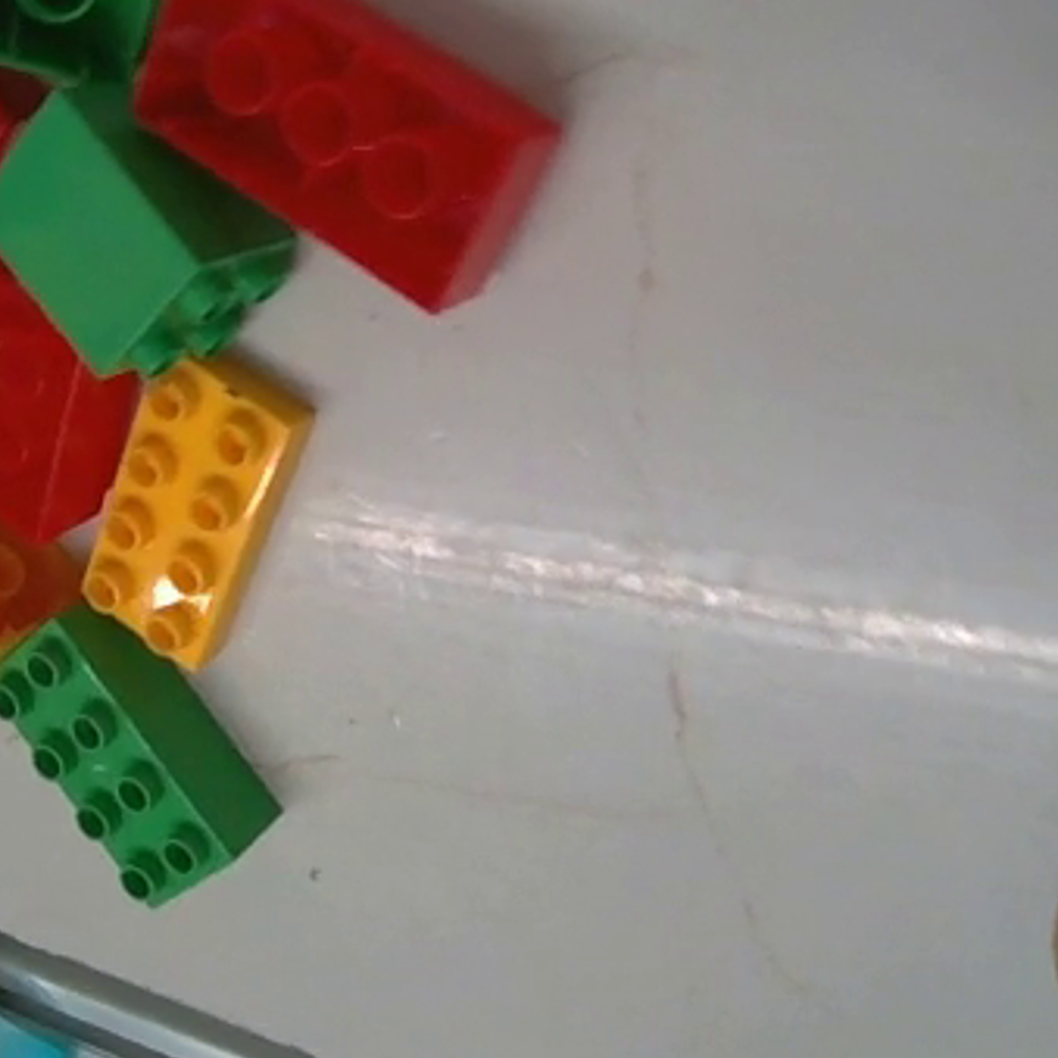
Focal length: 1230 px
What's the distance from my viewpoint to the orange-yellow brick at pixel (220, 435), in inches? Maybe 9.0 inches.
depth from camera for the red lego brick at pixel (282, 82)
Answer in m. The depth is 0.191 metres.
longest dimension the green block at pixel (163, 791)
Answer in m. That's around 0.061 metres.
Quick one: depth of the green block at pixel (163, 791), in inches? Roughly 10.0 inches from the viewpoint.
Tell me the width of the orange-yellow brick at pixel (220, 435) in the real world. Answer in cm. About 3.2 centimetres.
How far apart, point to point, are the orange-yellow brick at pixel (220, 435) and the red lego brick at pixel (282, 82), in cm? About 6.9 centimetres apart.
